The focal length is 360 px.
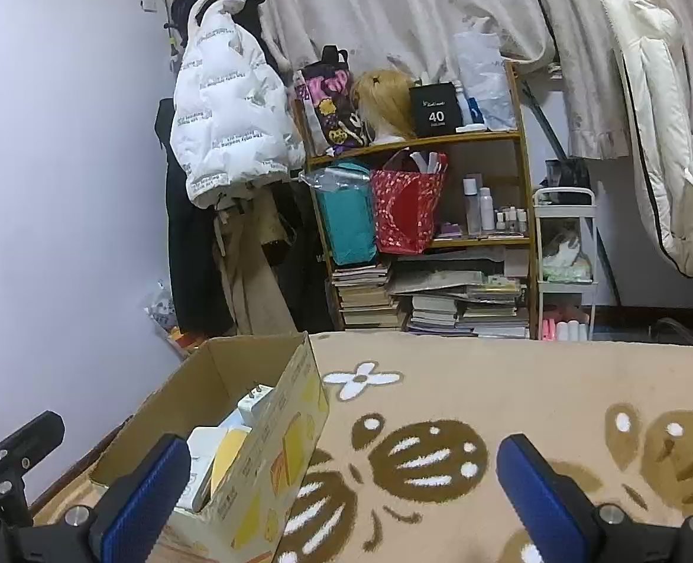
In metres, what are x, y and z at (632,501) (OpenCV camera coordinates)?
(0.255, 0.180, 0.201)

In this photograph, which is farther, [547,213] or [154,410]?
[547,213]

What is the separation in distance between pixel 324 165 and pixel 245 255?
397mm

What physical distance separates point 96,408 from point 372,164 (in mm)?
1241

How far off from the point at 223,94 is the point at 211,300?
660mm

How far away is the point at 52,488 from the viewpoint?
30.02 inches

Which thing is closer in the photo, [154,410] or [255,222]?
[154,410]

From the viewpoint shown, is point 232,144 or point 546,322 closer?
point 232,144

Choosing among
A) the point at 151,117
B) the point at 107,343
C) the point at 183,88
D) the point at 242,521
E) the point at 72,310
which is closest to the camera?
the point at 242,521

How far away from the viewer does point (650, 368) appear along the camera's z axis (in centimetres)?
35.6

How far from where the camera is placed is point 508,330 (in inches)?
44.58

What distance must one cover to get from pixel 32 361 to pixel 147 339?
467 mm

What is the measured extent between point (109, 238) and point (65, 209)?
0.207 meters

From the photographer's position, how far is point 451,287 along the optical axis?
1158 millimetres

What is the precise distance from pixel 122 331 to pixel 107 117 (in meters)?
0.806

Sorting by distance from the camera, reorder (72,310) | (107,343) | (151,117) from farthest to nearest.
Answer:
1. (151,117)
2. (107,343)
3. (72,310)

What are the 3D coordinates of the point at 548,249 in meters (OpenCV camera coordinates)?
(0.635, -0.120, 1.030)

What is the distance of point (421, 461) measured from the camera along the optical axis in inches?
12.78

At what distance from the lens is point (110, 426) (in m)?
1.031

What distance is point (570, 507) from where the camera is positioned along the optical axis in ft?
0.198

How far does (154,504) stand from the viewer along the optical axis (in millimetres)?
72

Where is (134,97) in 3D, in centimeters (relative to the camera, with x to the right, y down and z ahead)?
(-82.7, -76.5, 114.7)

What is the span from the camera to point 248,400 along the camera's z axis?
1.269 feet
